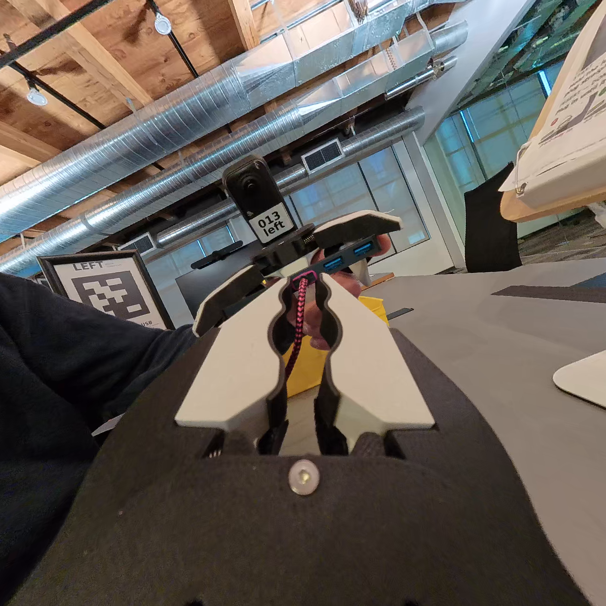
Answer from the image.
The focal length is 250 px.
Operator: Between the spot at 101,95 and the spot at 486,124, which is nearer the lens?
Robot: Should be the spot at 101,95.
Operator: Roughly how far is the spot at 108,311 from the spot at 486,124 in the actual scene in centimetres?
Robot: Straight line: 676 cm.
Operator: Estimate the real-world distance between the spot at 92,125 and the spot at 101,95. Use centimetres.
Robot: The distance is about 41 cm.
Operator: How far is the spot at 163,41 from the spot at 156,2 in centimetres?
Robot: 29 cm or so.
Operator: Checking: how far is the spot at 108,311 from my camera right now in centimetres?
Robot: The spot at 108,311 sits about 74 cm away.
